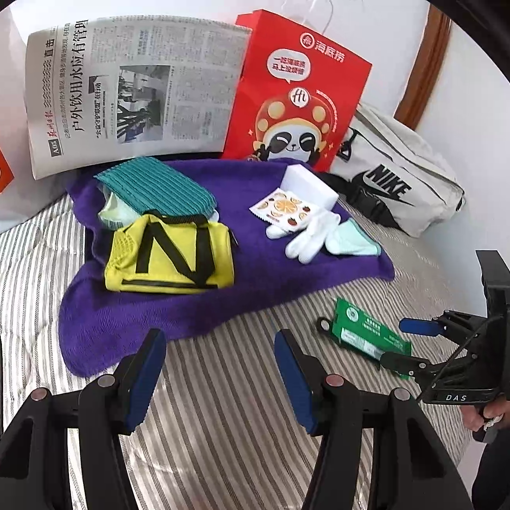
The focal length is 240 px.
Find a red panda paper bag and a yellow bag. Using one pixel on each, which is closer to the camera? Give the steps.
Red panda paper bag: at (299, 98), depth ≈ 27.9 cm
Yellow bag: at (169, 259), depth ≈ 19.3 cm
Depths: 19.3 < 27.9
Closer to the camera: yellow bag
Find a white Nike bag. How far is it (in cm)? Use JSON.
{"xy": [397, 184], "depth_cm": 34.7}
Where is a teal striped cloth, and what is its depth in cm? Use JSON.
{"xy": [157, 188], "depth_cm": 22.9}
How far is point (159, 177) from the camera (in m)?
0.241
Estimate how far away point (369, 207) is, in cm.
37.7
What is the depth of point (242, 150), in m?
0.333
